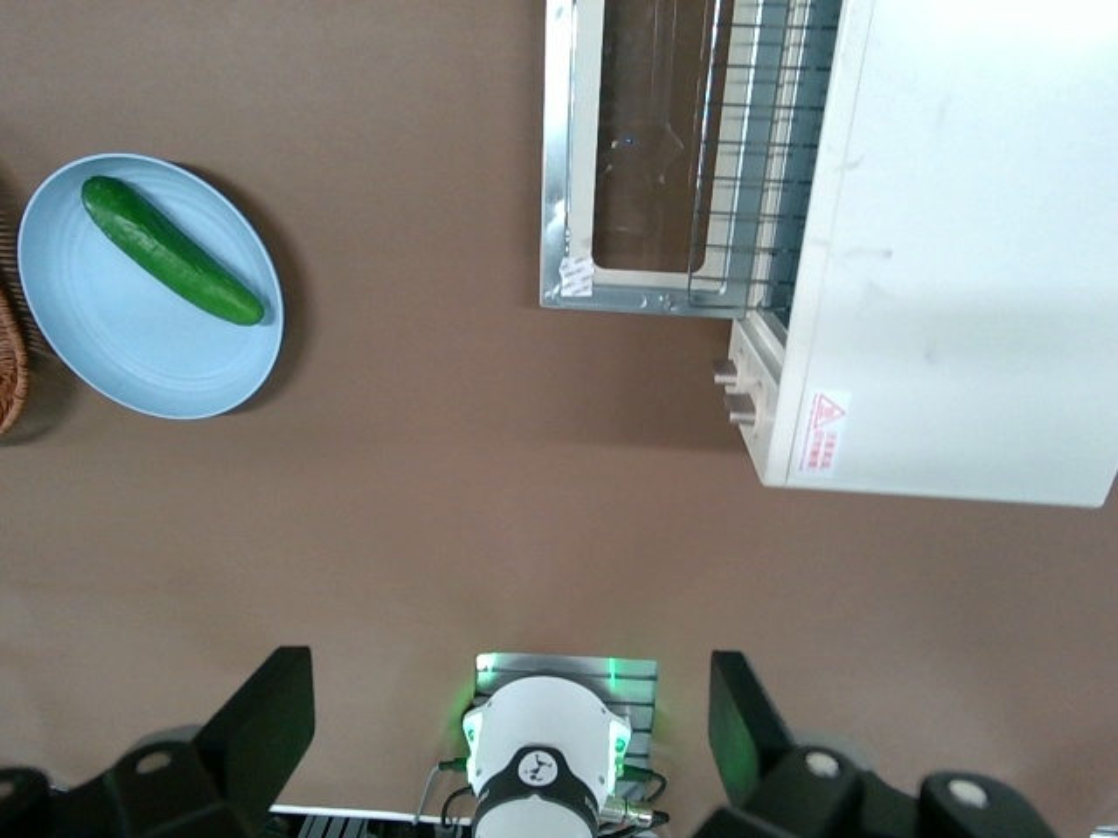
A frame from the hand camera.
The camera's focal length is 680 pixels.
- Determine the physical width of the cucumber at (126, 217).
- Looks like 4.2 centimeters.
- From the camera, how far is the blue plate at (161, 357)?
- Depth: 60.6 centimeters.
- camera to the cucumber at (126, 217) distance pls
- Roughly 52.9 centimeters.
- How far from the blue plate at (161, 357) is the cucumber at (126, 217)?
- About 13.1 centimeters, straight-line.
